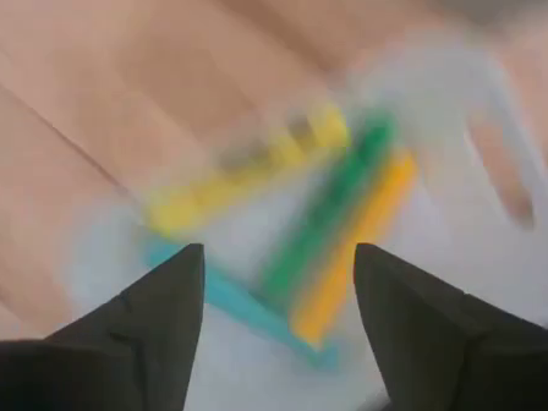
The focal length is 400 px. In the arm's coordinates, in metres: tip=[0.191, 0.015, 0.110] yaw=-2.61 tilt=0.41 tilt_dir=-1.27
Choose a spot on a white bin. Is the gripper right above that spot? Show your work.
White bin: at (518, 233)
Spot straight below the gripper: (241, 231)
Error right in the image ≈ 0.183 m
Error up in the image ≈ -0.002 m
Image right, in the arm's axes = (cos(yaw), sin(yaw)) = (cos(-2.61), sin(-2.61)) = (-0.862, -0.507)
Image up, in the arm's axes = (-sin(yaw), cos(yaw)) = (0.507, -0.862)
Move = error right · image right + error up · image up = 0.183 · (-0.862, -0.507) + (-0.002) · (0.507, -0.862) = (-0.159, -0.091) m
Goal = tip + move = (0.191, 0.015) + (-0.159, -0.091) = (0.032, -0.076) m
Distance to move = √((-0.159)² + (-0.091)²) = 0.183 m
Lined up (within 0.02 m)? 0.183 ≥ 0.02, so no
